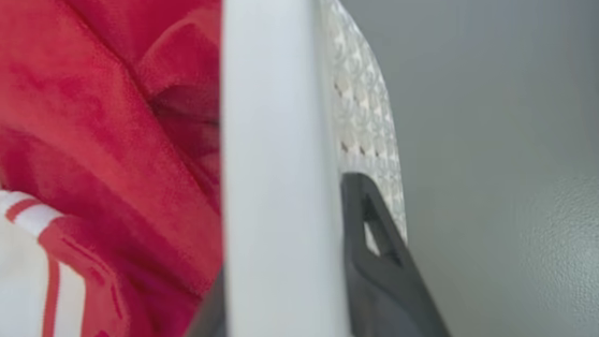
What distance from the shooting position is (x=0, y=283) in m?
0.163

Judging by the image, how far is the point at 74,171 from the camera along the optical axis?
0.154 meters

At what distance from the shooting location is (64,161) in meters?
0.154

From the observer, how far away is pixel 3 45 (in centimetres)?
15.2

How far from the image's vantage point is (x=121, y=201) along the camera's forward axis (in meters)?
0.151

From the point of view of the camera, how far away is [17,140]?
6.21 inches

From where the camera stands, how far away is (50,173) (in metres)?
0.156
